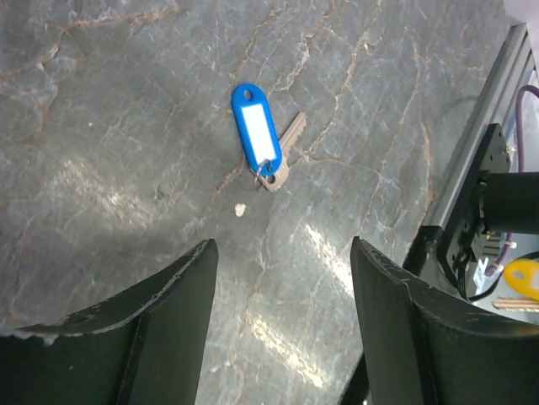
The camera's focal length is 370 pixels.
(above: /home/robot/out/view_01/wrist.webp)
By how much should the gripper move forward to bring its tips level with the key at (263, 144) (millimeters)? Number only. 65
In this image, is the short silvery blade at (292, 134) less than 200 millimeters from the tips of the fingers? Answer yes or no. yes
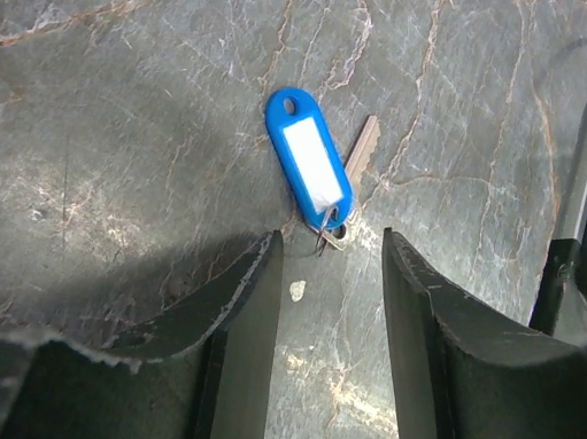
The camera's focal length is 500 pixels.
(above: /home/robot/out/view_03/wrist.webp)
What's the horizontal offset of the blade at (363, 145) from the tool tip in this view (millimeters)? right: 11
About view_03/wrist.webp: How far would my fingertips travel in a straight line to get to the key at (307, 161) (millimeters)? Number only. 29
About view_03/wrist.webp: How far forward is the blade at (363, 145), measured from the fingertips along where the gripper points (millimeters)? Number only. 47
